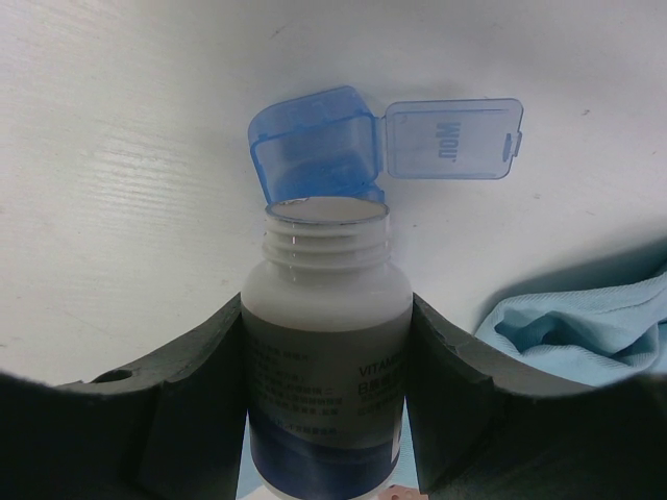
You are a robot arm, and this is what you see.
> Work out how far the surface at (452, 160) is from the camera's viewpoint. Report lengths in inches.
The camera sees the surface at (452, 160) at a depth of 5.0 inches.
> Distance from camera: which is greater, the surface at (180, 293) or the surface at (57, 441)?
Comparing the surface at (180, 293) with the surface at (57, 441), the object at greater depth is the surface at (180, 293).
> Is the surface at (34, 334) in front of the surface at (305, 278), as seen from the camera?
no
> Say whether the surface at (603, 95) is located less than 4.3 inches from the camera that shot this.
no
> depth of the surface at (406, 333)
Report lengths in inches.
Along the camera's viewing axis, the surface at (406, 333) is 4.6 inches out.
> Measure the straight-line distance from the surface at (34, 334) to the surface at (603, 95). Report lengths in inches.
The straight-line distance between the surface at (34, 334) and the surface at (603, 95) is 10.4 inches.
